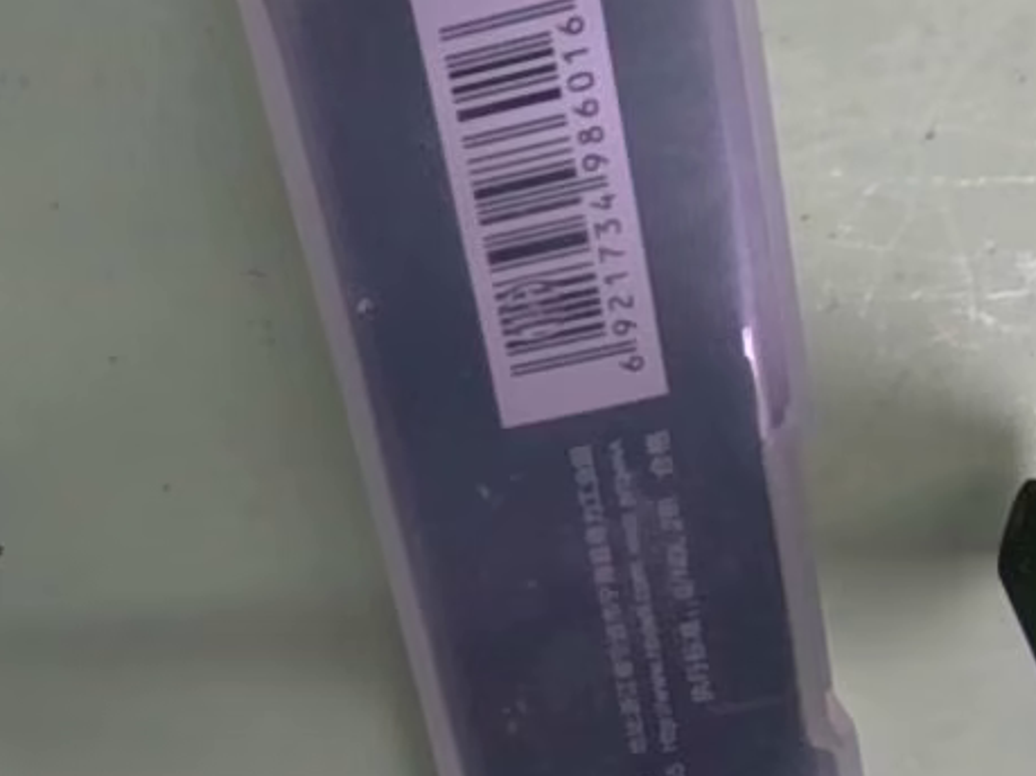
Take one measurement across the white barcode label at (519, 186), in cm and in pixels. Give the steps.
Physical size: about 1.3 cm
Edge pixels: (454, 200), (627, 163)
Size in the image = sqrt((627 - 454)^2 + (200 - 163)^2) = 177 px
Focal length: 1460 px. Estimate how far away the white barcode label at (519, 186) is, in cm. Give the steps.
Distance = focal length * physical size / size in the image = 1460 * 1.3 / 177 = 10.7 cm
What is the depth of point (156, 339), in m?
0.127
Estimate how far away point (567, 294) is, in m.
0.110
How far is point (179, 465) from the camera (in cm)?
13.2
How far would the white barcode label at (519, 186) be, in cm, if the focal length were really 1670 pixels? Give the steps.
Distance = focal length * physical size / size in the image = 1670 * 1.3 / 177 = 12.3 cm
